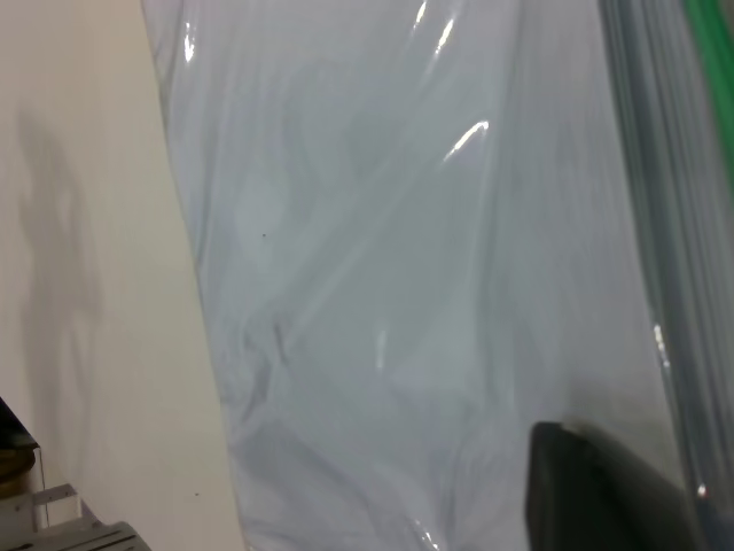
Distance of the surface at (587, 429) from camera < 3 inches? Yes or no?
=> No
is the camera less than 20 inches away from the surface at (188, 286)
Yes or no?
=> Yes
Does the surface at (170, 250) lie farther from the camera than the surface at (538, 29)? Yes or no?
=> Yes
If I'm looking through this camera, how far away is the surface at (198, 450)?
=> 12.6 inches
